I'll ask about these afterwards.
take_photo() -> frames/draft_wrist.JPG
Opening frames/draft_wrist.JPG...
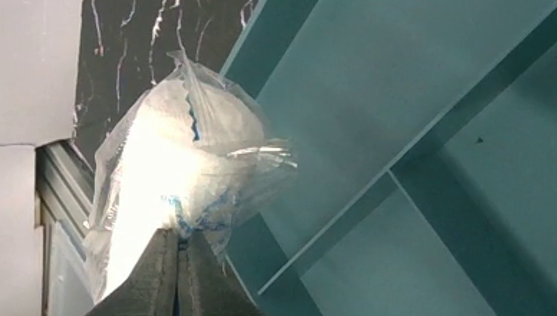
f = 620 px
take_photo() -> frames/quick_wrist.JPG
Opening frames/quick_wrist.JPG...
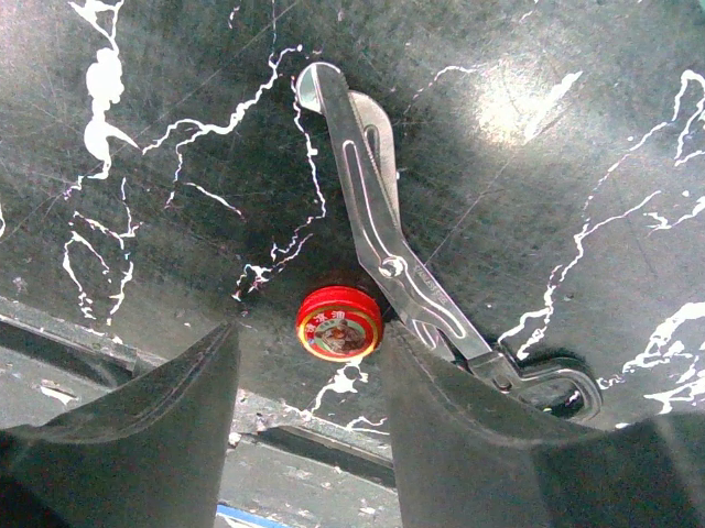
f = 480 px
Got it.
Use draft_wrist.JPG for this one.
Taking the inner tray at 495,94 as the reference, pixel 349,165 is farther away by 0.05 m.
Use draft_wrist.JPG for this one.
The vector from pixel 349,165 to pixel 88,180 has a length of 0.31 m.
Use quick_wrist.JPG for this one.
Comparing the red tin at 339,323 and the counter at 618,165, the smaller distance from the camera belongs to the counter.
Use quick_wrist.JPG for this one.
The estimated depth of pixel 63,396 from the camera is 0.19 m.
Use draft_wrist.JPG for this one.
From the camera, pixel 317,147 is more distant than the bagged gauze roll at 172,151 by 0.13 m.
